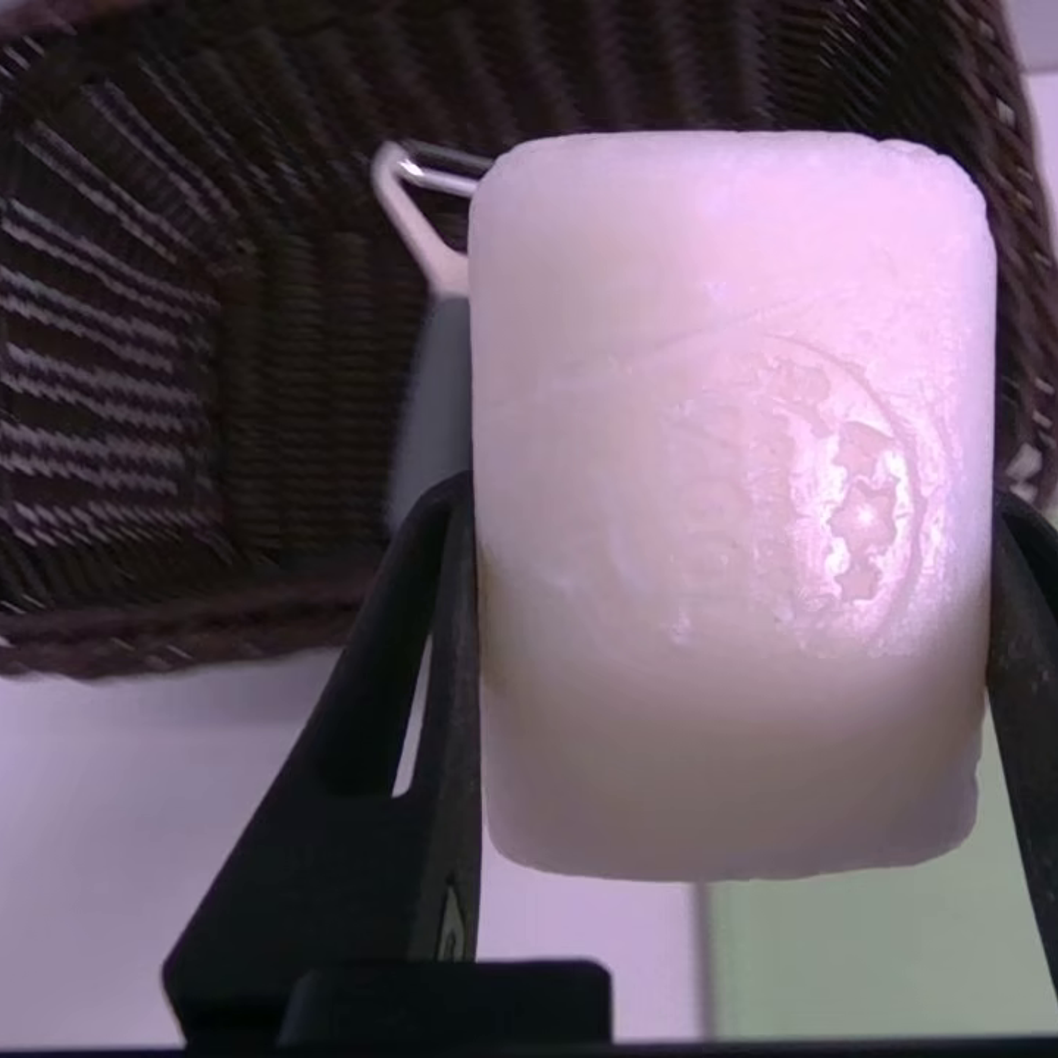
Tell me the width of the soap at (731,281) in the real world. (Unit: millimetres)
Around 62 millimetres.
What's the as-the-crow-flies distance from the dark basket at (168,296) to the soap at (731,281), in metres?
Around 0.292 metres.
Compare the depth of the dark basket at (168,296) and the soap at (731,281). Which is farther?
The dark basket.
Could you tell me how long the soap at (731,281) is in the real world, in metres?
Around 0.089 metres.
